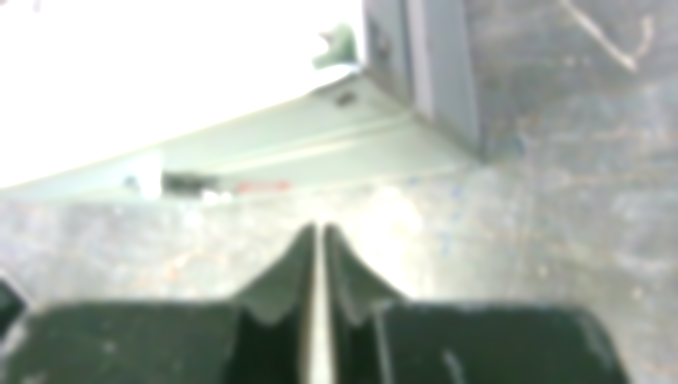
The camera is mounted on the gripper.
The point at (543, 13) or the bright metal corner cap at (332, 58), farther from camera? point at (543, 13)
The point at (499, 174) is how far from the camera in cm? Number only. 21.8
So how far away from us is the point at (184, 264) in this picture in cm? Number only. 33.7
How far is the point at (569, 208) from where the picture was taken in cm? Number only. 20.1
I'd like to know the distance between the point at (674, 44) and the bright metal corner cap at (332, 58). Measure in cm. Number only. 18.8
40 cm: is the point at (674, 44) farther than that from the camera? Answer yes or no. No.
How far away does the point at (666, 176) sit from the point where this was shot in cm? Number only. 18.4
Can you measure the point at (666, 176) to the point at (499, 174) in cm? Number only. 7.2
